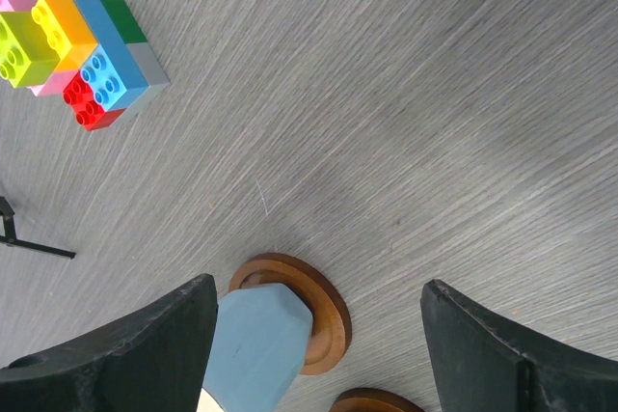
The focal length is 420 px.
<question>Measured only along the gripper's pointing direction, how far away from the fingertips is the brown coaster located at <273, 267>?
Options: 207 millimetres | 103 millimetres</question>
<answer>103 millimetres</answer>
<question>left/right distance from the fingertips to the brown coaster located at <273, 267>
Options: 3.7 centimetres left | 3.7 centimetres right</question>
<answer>3.7 centimetres left</answer>
